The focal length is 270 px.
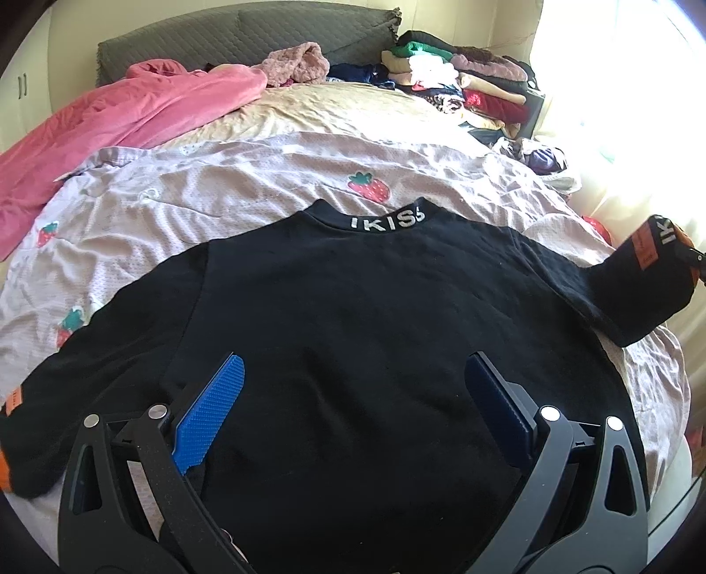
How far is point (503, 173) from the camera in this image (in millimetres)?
489

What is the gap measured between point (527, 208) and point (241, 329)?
1.542 feet

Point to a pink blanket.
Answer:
(115, 123)

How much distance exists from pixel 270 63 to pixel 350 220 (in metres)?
1.377

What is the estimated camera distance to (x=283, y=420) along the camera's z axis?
14.9cm

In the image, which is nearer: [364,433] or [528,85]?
[364,433]

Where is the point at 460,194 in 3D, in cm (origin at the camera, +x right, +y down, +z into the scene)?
(15.0, -12.3, 34.7)

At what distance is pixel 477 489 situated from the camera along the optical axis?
0.116m

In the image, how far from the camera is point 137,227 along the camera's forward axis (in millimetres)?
242

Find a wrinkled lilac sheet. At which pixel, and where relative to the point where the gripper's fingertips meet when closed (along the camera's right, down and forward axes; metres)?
(247, 186), offset (-0.129, -0.153, 0.174)

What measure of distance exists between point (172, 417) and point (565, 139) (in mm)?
1916

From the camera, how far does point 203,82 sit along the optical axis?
0.590 m

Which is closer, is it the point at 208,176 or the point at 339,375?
the point at 339,375

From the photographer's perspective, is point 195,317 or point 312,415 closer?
point 312,415

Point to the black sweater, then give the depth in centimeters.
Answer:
(353, 345), 19.3 centimeters

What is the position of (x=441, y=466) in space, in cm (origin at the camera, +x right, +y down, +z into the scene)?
(5.5, 11.3, 13.2)

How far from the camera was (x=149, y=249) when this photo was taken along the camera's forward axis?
22.5 centimetres

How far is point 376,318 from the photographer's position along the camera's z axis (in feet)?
0.690

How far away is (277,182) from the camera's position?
32.6 cm

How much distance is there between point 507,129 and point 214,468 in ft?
6.328
